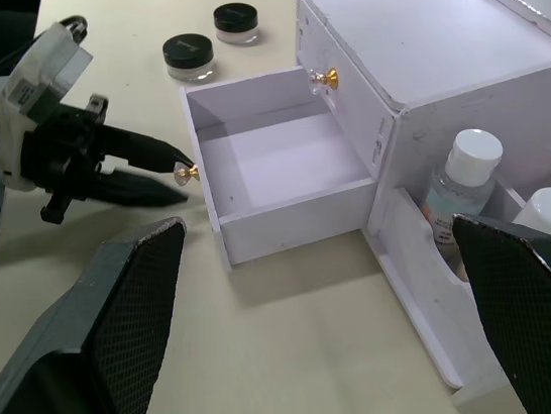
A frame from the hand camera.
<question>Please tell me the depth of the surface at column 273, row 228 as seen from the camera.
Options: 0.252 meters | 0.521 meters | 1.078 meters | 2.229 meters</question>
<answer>0.252 meters</answer>
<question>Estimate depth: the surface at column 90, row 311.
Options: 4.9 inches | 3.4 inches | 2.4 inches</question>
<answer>2.4 inches</answer>
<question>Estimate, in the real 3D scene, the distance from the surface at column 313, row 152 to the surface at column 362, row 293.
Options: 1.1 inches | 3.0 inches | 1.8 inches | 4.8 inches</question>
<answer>4.8 inches</answer>
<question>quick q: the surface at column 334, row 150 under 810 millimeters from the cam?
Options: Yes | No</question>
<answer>Yes</answer>
